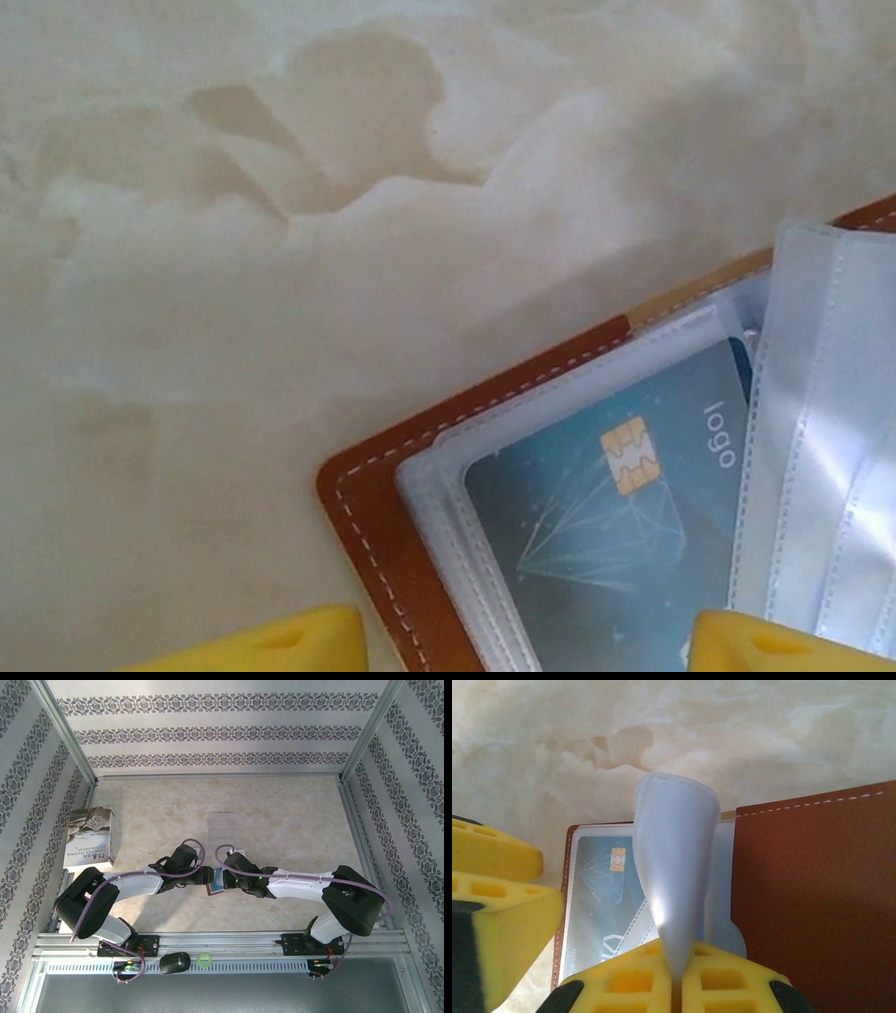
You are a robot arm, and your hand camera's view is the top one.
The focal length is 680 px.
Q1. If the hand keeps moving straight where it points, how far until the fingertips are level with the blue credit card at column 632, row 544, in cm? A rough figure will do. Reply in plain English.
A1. Along the gripper's pointing direction, the blue credit card at column 632, row 544 lies ahead of the fingertips by 2 centimeters.

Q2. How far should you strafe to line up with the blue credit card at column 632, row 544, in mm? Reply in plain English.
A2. The left-right offset of the blue credit card at column 632, row 544 with respect to the end effector is 17 millimeters to the right.

